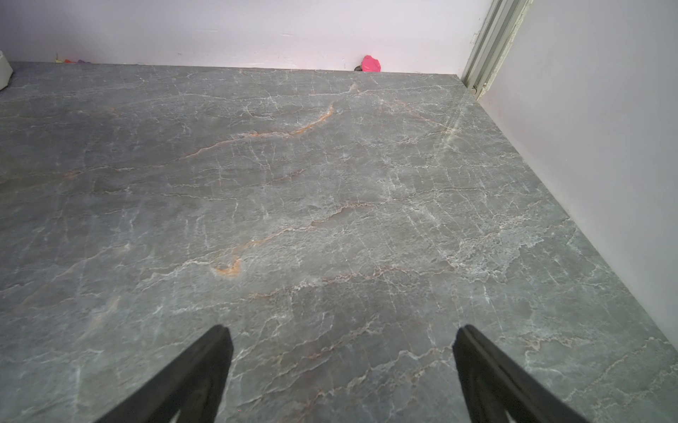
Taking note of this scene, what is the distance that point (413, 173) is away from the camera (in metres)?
0.247

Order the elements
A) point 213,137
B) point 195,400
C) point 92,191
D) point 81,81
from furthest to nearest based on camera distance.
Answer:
point 81,81 → point 213,137 → point 92,191 → point 195,400

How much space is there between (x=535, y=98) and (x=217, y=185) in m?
0.421

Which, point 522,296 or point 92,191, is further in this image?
point 92,191

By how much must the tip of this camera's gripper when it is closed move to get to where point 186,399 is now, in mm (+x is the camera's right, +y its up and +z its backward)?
(-48, -5, 23)

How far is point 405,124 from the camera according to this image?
0.298 meters

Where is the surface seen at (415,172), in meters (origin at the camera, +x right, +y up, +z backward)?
(0.078, 0.033, -0.248)

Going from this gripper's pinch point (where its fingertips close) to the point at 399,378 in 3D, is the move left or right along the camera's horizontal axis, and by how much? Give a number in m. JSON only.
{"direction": "right", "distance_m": 0.035}

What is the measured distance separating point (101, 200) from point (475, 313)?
0.307m

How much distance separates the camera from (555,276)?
0.613ft

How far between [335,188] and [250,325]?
12.7 centimetres

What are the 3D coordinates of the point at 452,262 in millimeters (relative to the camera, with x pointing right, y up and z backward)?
(89, -42, -189)

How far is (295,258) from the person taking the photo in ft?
0.595

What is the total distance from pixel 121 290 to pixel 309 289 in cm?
12.5

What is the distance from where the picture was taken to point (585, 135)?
0.273m

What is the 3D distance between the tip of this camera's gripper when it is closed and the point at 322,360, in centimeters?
6.1

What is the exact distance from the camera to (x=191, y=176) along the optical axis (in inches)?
8.79

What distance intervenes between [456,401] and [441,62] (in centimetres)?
45.6

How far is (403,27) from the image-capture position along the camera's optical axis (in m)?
0.372

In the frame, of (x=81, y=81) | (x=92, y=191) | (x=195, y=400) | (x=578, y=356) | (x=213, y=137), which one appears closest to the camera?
(x=195, y=400)

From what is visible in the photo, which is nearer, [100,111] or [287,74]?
[100,111]

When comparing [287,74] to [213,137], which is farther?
[287,74]

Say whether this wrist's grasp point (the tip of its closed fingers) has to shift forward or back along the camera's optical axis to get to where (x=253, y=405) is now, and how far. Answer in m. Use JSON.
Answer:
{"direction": "forward", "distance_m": 0.033}

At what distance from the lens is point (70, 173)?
0.702ft

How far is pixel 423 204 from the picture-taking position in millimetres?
223

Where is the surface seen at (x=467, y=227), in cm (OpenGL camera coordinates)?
(11.2, -1.8, -21.0)

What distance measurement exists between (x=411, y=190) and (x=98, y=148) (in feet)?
1.027
